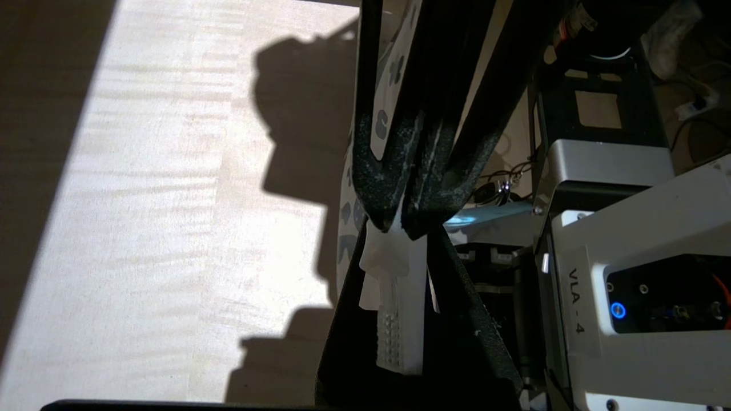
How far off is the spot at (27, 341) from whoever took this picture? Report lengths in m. around 0.173 m
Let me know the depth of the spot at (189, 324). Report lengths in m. around 0.186 m
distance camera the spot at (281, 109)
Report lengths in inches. around 9.2 in
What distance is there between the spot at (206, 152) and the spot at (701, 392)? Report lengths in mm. around 342 mm
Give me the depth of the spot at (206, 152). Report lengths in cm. around 21.7 cm
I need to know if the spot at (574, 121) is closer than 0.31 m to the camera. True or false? false
